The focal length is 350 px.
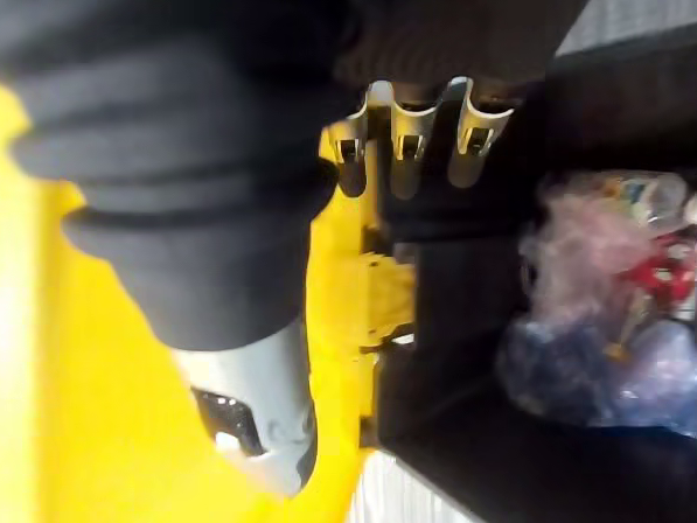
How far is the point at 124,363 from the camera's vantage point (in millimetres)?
144

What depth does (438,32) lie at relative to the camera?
65mm

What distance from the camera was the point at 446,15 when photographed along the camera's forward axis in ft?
0.210

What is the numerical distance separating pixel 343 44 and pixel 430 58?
0.81 inches

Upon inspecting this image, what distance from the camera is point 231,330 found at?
62 millimetres

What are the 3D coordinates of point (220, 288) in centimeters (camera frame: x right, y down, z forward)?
(-2.1, 0.5, 5.8)

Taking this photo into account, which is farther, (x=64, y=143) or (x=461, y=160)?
(x=461, y=160)

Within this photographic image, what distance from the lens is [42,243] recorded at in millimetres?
120

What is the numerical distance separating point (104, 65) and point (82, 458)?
153 mm

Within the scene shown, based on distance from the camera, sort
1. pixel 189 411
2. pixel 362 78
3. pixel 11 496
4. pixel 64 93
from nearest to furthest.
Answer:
pixel 64 93
pixel 362 78
pixel 11 496
pixel 189 411

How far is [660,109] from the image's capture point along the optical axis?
0.246m

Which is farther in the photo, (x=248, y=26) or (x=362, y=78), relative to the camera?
(x=362, y=78)

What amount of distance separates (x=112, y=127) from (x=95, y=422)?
0.456 ft

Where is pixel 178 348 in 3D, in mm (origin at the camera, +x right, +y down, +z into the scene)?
(-32, 16, 65)

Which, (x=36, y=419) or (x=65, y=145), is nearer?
(x=65, y=145)

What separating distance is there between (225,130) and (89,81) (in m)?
0.016

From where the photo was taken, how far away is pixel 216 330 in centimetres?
6.2

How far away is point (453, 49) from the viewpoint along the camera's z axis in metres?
0.070

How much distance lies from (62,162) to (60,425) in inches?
4.98

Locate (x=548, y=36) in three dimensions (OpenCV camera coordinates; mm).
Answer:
(40, -45, 73)

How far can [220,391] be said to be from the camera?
6.6cm

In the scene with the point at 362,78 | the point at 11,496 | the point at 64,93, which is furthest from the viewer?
the point at 11,496

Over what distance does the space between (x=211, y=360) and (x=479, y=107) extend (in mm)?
111
